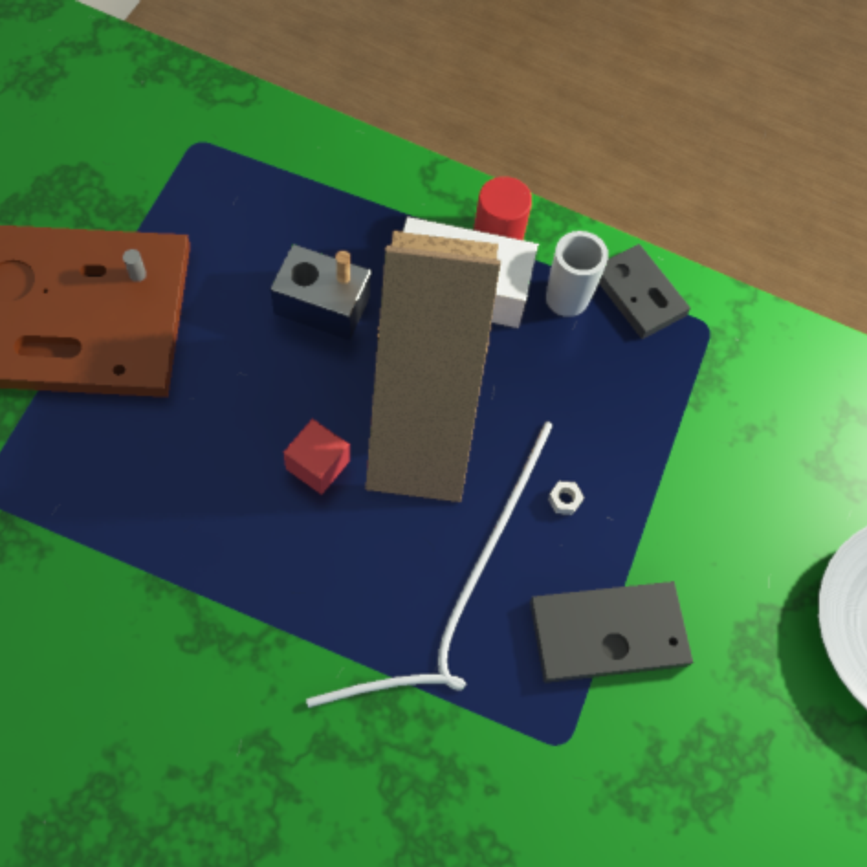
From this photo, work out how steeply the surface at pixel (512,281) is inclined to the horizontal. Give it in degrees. 0
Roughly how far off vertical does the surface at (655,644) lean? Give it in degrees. 90
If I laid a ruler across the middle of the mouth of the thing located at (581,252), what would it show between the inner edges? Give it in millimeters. 29
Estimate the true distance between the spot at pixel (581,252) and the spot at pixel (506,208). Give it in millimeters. 62
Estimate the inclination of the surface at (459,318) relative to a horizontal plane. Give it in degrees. 66
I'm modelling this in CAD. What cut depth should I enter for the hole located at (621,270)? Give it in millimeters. 4
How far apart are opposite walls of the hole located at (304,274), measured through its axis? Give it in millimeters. 20
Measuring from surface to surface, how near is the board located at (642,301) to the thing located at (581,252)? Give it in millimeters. 12
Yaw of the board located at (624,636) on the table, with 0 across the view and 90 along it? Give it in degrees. 8
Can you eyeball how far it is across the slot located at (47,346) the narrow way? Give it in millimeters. 17
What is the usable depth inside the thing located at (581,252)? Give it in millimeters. 56
